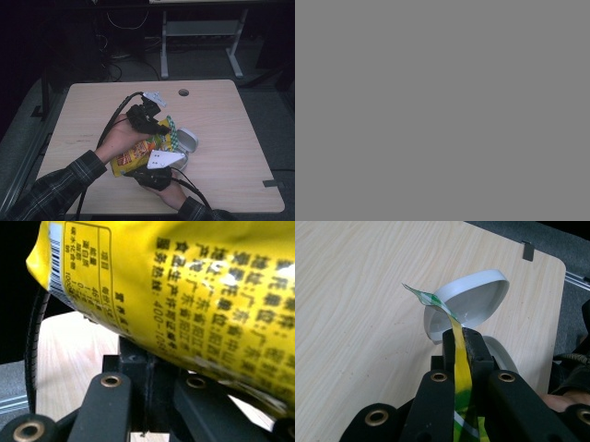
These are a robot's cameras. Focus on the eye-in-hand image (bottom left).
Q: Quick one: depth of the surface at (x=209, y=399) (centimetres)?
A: 7.2 cm.
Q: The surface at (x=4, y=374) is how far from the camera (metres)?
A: 1.269 m.
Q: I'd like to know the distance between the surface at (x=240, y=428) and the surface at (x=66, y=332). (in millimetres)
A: 337 mm.
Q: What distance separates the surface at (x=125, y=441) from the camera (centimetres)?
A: 5.4 cm.
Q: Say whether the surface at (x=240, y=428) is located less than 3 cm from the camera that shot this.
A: No.
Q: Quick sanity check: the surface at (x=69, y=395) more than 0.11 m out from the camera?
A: Yes.
